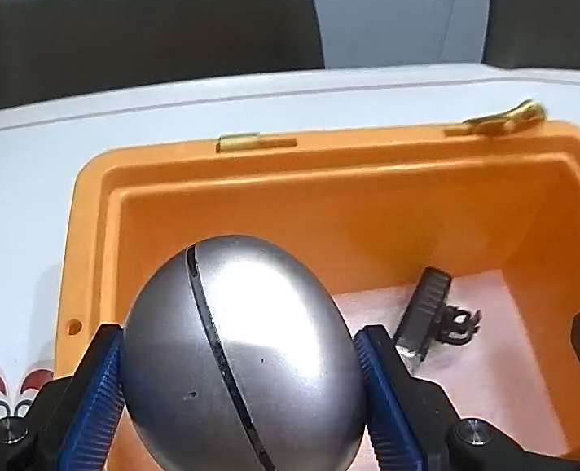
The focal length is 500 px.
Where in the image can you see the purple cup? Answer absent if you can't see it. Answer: absent
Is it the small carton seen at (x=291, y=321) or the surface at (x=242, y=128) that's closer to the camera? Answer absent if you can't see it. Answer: absent
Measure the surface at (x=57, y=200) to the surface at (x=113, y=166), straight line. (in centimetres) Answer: About 20.9 centimeters.
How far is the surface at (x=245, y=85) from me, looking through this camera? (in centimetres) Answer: About 50.9 centimeters.
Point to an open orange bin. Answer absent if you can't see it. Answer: (x=333, y=161)
